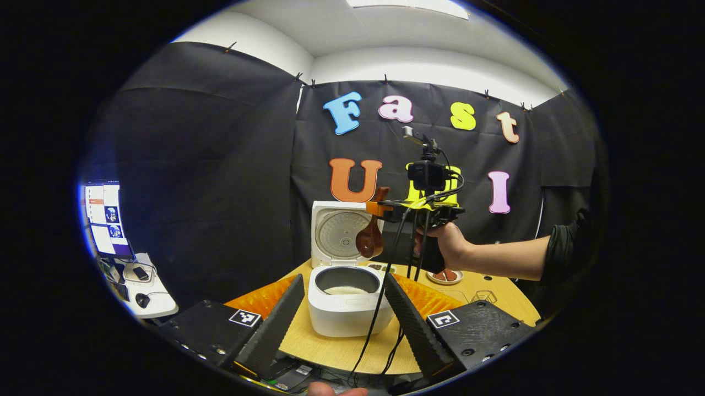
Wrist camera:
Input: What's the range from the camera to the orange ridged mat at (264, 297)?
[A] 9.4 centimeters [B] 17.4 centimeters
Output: [A] 9.4 centimeters
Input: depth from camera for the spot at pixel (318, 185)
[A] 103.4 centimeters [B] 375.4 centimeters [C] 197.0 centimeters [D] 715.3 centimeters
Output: [A] 103.4 centimeters
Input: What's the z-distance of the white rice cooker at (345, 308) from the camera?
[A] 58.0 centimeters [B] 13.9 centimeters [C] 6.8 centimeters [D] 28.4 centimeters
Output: [D] 28.4 centimeters
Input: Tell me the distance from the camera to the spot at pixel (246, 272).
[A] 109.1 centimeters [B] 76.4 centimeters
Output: [B] 76.4 centimeters
